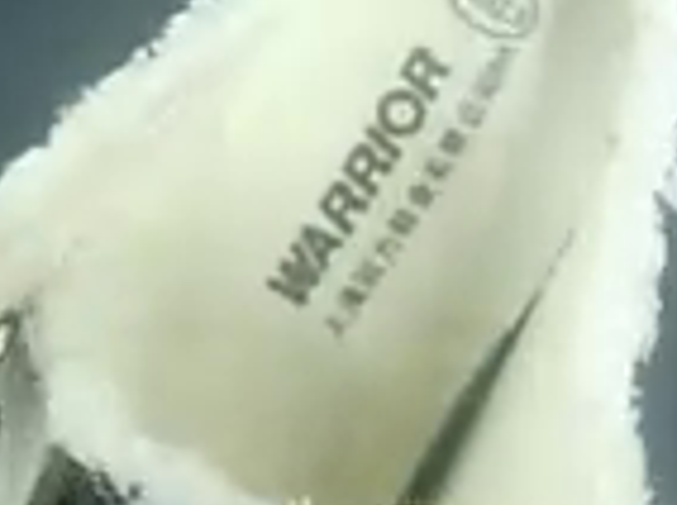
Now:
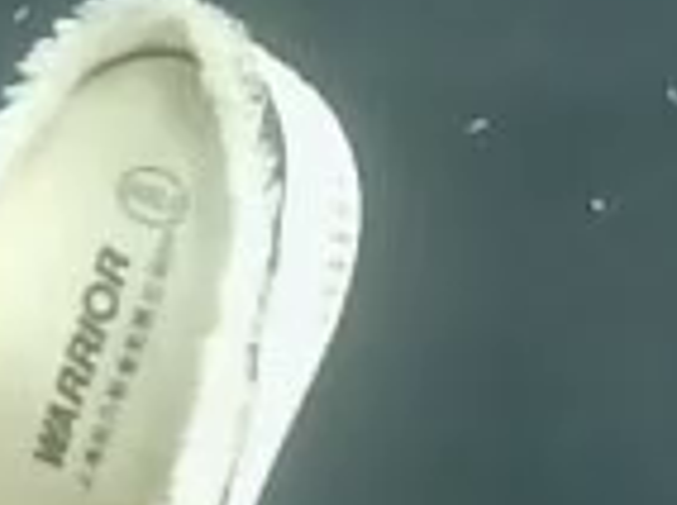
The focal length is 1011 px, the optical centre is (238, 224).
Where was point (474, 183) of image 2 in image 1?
out of view
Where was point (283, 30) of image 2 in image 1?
out of view
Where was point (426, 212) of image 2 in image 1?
out of view
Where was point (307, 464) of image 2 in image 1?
hidden
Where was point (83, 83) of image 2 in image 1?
out of view
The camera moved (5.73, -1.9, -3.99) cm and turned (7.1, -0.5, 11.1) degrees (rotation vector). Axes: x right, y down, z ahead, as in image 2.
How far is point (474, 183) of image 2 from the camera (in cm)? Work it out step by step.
Same point in image 1: out of view, so can't triangulate
Estimated depth ≈ 21.9 cm
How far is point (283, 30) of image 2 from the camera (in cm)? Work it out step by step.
Same point in image 1: out of view, so can't triangulate
Estimated depth ≈ 23.4 cm
